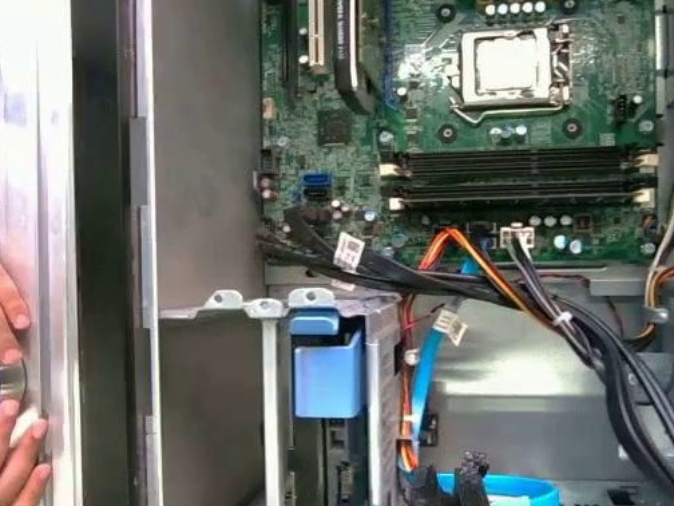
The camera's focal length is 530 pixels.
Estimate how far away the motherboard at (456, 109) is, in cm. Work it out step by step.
Physical size ≈ 24.2 cm
Edges: (262, 109), (655, 109)
Apparent size = 655 - 262 = 393 px
Distance from the camera = focal length * physical size / apparent size = 530 * 24.2 / 393 = 32.6 cm
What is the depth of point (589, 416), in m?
0.34
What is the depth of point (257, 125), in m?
0.34
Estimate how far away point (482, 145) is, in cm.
32.5
